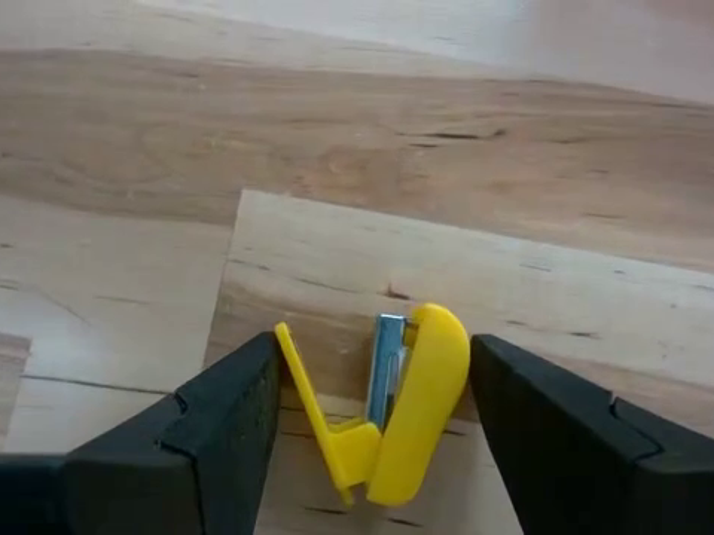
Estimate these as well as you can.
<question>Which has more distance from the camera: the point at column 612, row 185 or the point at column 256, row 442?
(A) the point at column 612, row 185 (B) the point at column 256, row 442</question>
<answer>A</answer>
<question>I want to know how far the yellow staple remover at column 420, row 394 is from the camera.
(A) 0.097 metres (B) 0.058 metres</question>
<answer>A</answer>
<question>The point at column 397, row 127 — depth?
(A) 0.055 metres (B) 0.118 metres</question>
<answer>B</answer>
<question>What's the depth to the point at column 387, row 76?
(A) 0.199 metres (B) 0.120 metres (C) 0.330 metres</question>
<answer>B</answer>
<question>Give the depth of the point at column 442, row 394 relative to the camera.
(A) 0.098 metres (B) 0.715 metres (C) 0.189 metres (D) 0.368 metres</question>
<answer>A</answer>
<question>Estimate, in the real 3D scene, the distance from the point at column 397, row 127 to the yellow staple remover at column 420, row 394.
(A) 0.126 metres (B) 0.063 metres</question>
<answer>B</answer>
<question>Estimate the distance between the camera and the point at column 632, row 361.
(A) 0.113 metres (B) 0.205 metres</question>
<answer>A</answer>
